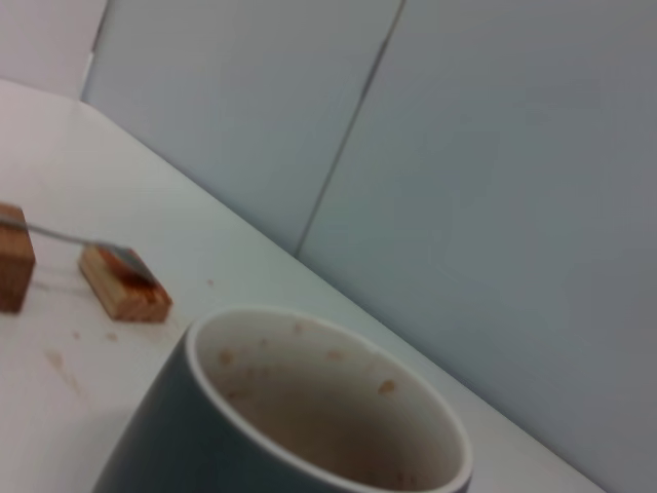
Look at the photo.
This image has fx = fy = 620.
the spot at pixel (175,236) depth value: 48.5 cm
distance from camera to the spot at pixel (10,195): 42.0 cm
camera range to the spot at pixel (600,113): 42.9 cm
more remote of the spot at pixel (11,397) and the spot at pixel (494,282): The spot at pixel (494,282)
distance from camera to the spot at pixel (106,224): 44.6 cm
